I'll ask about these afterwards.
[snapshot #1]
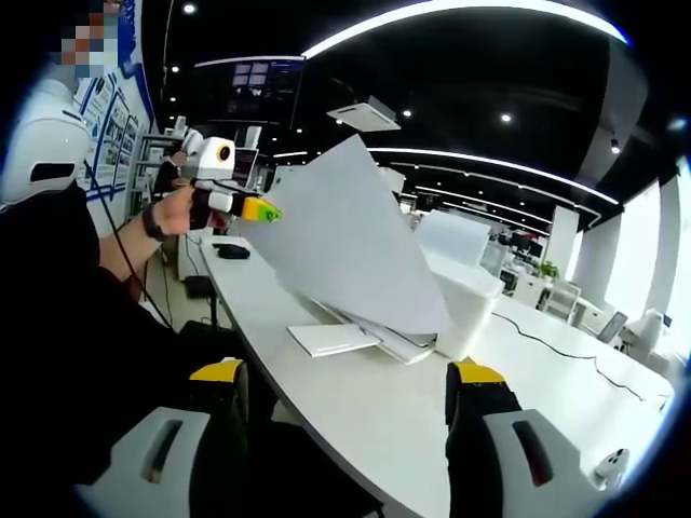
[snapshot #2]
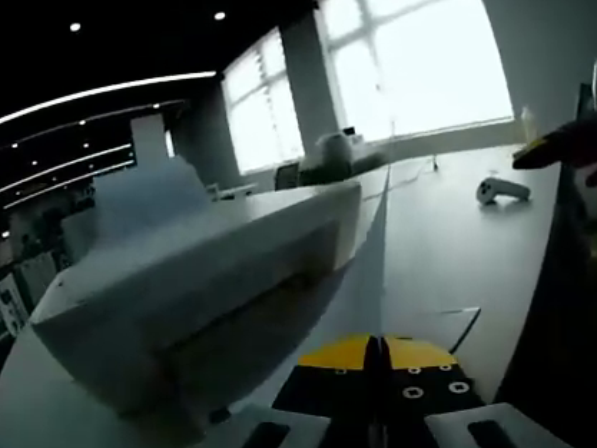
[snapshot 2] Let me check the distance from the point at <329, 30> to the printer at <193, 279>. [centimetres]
336.5 cm
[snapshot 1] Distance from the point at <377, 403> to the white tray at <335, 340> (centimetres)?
9.8 cm
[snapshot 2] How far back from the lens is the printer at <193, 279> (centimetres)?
25.4 cm
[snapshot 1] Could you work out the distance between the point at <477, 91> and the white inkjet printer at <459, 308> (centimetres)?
304.4 cm
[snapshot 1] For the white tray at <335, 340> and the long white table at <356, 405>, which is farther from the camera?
The white tray
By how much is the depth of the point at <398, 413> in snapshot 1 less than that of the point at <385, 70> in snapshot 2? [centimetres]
228.1 cm
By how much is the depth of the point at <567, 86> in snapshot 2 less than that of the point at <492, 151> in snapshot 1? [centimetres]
192.5 cm
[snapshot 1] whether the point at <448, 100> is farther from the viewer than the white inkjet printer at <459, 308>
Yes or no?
Yes
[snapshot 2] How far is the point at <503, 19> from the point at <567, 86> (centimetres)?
71.0 cm
